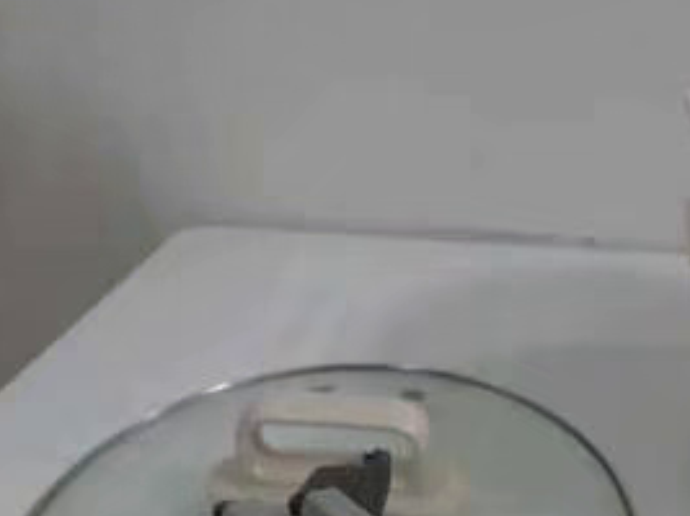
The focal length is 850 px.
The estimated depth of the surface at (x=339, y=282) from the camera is 26.3 inches.
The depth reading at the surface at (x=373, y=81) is 28.0 inches.
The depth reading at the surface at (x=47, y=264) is 33.6 inches.
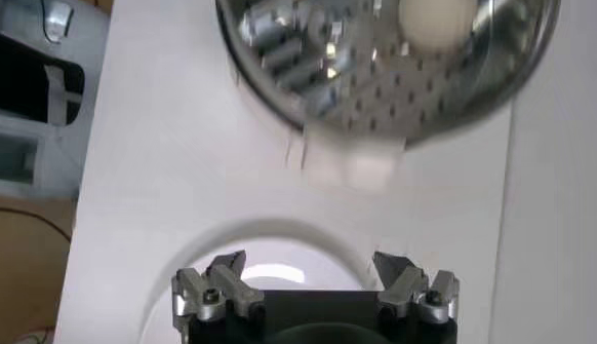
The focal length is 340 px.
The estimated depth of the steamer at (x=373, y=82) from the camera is 13.1 inches.
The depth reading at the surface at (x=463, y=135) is 20.0 inches.
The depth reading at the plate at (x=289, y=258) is 17.3 inches.
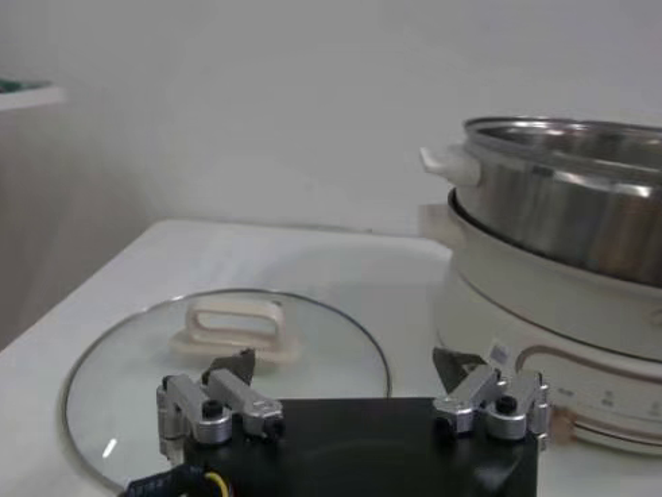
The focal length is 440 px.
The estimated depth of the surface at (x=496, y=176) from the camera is 13.4 inches.
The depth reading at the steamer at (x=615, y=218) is 11.0 inches.
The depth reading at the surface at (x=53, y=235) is 31.1 inches.
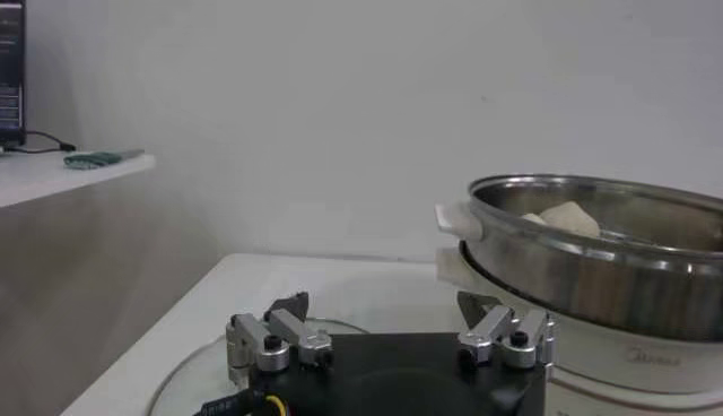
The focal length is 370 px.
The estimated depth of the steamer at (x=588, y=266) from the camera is 11.4 inches.
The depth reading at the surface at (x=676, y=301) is 10.7 inches.
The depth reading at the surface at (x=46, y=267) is 32.4 inches.
